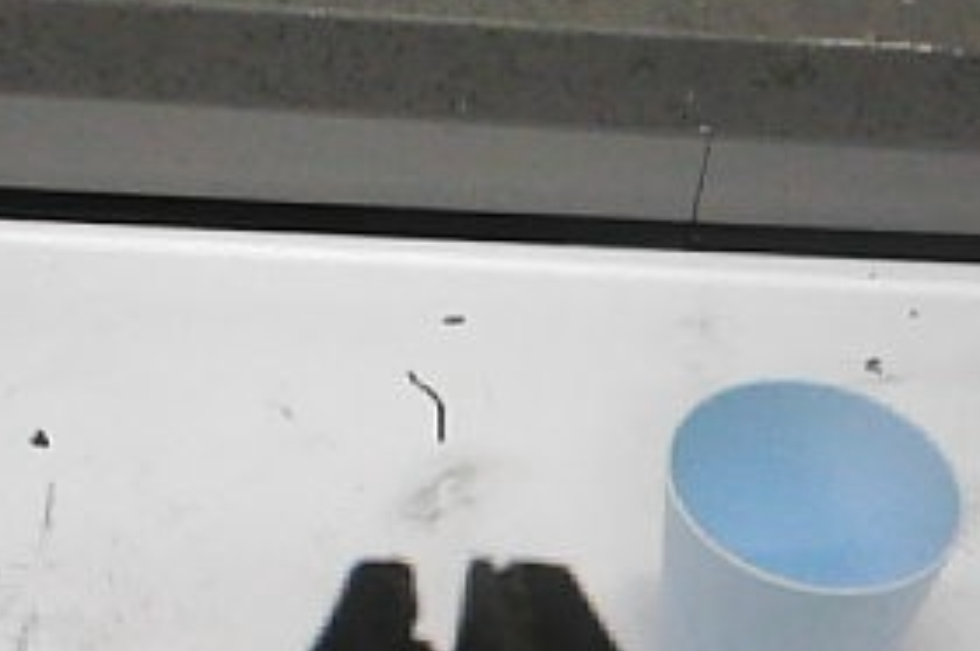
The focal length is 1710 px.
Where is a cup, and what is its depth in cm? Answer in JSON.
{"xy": [813, 502], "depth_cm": 48.0}
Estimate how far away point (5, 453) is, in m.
0.535
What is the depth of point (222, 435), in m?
0.549
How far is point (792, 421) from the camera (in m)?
0.469
